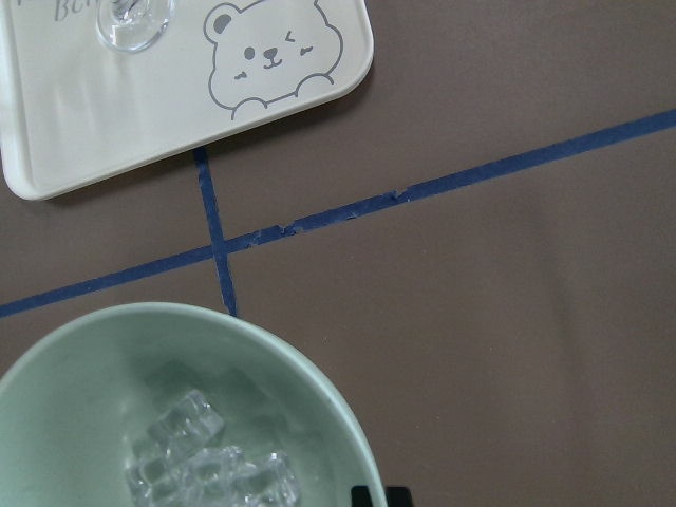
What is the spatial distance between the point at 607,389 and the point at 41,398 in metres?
0.283

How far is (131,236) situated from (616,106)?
0.341 metres

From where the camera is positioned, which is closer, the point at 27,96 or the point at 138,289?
the point at 138,289

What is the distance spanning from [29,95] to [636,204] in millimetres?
462

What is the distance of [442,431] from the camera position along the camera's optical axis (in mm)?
300

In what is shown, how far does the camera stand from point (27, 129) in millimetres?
405

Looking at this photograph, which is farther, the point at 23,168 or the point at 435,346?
the point at 23,168

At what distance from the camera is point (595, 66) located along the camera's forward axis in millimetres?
294

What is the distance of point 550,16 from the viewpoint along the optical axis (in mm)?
303

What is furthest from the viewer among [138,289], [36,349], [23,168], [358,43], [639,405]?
[23,168]

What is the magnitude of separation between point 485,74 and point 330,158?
113 mm

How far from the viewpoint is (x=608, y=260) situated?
283mm

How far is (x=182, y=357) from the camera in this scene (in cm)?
19.1

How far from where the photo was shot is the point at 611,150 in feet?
0.944

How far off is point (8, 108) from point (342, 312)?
12.98 inches

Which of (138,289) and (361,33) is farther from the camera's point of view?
(138,289)

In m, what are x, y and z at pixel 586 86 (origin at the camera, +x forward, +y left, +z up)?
(0.294, -0.149, 0.100)

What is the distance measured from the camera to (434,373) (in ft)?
0.999

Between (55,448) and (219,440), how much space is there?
0.061m

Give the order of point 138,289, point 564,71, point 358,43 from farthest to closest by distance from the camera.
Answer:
point 138,289 → point 358,43 → point 564,71

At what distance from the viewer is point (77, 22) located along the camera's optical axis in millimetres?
400

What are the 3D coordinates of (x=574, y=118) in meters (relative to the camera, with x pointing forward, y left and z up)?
(0.295, -0.142, 0.080)

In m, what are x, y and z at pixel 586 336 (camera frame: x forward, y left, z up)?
(0.283, -0.144, -0.049)
